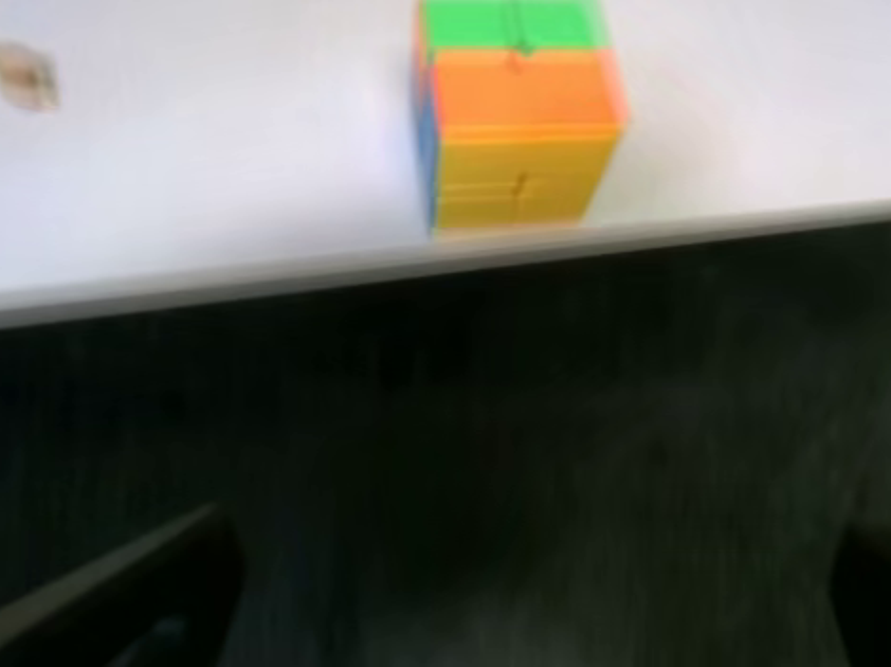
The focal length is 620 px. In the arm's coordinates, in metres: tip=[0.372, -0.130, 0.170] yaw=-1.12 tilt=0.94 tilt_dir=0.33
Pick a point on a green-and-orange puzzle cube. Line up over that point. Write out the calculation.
Green-and-orange puzzle cube: at (516, 80)
Where the gripper would land: (470, 578)
Error right in the image ~ -0.006 m, after correcting for the viewing angle (in raw pixels, the point is right of the landing spot)
Error up in the image ~ 0.118 m
Image right, in the arm's axes = (cos(yaw), sin(yaw)) = (cos(-1.12), sin(-1.12)) = (0.436, -0.900)
Image up, in the arm's axes = (-sin(yaw), cos(yaw)) = (0.900, 0.436)
Move = error right * image right + error up * image up = -0.006 * (0.436, -0.900) + 0.118 * (0.900, 0.436) = (0.104, 0.057) m
Target = tip + move = (0.372, -0.130) + (0.104, 0.057) = (0.476, -0.073) m
Distance to move = sqrt(0.104**2 + 0.057**2) = 0.119 m
Already lined up (within 0.02 m)? 0.119 >= 0.02, so no
